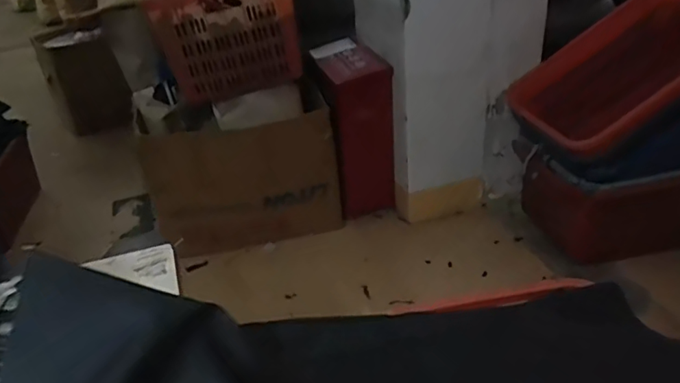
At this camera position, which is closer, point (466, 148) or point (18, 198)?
point (466, 148)

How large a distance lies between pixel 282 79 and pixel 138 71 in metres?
1.12

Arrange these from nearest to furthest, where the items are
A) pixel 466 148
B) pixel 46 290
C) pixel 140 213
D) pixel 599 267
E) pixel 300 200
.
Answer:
pixel 46 290 < pixel 599 267 < pixel 466 148 < pixel 300 200 < pixel 140 213

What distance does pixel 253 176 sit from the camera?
65.04 inches

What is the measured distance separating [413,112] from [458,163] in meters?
0.20

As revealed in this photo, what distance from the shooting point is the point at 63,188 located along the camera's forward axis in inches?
81.78

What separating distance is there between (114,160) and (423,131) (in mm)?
1250

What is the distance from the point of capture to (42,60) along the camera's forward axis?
2439 mm

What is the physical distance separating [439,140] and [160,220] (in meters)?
0.86

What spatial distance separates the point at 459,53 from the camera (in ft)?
4.80

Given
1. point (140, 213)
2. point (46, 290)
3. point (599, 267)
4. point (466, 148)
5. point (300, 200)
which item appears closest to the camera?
point (46, 290)

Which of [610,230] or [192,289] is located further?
[192,289]

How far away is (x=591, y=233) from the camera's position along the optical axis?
1461mm

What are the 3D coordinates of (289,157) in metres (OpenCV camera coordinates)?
(-0.151, -0.102, 1.649)

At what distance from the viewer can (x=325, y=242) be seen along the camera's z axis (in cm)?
171.3

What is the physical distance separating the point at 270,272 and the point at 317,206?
0.25m

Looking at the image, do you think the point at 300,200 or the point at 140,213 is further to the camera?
the point at 140,213

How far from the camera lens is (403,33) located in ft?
4.79

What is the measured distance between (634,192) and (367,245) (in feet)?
2.45

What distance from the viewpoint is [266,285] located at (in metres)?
1.65

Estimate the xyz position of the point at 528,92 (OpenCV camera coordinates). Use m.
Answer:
(0.468, -0.245, 1.360)

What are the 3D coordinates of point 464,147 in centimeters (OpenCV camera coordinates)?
(35.0, -12.3, 154.5)

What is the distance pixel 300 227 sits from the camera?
5.664ft
